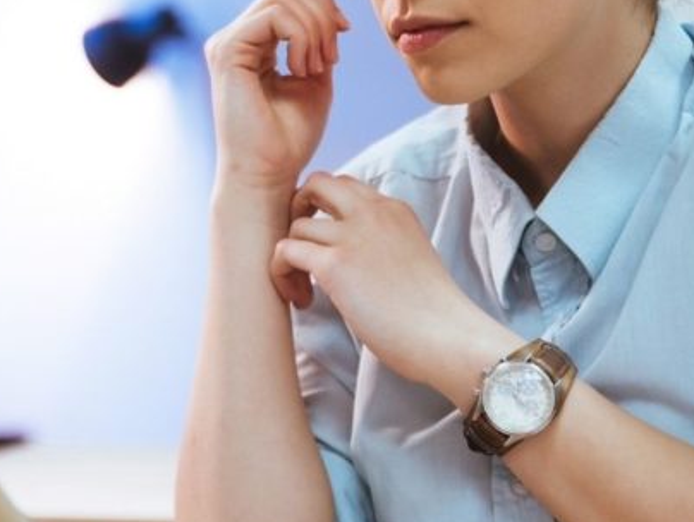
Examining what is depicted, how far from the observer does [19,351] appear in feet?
13.2

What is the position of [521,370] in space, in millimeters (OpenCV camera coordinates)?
(108, 67, 1080)

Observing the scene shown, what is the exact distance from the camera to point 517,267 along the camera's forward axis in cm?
130

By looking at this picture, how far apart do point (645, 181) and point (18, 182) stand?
9.50 feet

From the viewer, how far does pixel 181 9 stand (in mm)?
3740

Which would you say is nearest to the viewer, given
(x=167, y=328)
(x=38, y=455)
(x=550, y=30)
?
(x=550, y=30)

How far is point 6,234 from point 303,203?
276 cm

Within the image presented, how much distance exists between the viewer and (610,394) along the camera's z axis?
1.20 meters

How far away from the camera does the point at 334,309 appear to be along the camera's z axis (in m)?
1.40

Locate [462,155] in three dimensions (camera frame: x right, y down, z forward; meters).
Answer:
(0.09, -0.09, 1.41)

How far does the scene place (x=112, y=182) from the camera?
3.89 metres

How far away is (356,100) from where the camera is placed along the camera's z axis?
352 centimetres

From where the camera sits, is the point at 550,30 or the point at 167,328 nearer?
the point at 550,30

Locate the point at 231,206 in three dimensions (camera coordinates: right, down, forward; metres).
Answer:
(-0.09, -0.04, 1.36)

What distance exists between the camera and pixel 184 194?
381 cm

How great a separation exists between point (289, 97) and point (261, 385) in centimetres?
27

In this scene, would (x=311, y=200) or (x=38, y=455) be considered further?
(x=38, y=455)

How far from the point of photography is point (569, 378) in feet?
3.55

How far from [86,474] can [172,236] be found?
1.55 meters

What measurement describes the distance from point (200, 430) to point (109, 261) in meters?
2.61

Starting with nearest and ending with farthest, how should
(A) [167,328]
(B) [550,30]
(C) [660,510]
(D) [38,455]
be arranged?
1. (C) [660,510]
2. (B) [550,30]
3. (D) [38,455]
4. (A) [167,328]

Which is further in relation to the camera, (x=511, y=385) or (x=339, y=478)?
(x=339, y=478)

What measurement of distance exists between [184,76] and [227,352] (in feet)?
8.23
